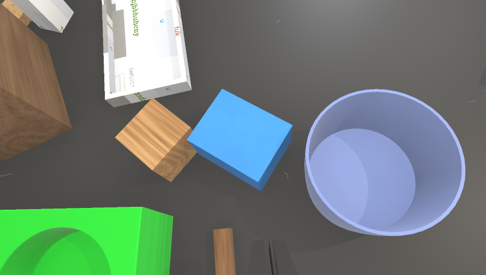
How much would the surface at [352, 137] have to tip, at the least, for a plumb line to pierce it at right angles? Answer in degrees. 0
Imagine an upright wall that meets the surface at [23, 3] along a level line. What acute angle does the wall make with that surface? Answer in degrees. 0
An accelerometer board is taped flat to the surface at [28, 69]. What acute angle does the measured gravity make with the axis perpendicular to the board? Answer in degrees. 90
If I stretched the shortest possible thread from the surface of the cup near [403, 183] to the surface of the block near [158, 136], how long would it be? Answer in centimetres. 6.0
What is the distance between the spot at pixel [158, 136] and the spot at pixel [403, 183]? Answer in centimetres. 13.1
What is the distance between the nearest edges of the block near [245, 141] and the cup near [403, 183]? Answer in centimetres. 1.1
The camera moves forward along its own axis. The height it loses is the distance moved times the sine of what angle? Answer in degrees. 69
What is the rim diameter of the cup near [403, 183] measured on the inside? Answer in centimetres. 6.1
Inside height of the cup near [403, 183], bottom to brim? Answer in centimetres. 3.9
